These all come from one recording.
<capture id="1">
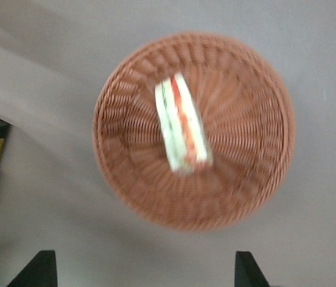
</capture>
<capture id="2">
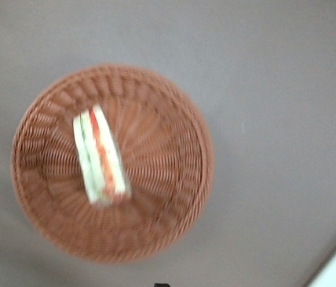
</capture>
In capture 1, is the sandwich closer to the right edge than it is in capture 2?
Yes
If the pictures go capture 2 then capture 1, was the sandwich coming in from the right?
No
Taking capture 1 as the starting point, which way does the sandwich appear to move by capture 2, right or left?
Left
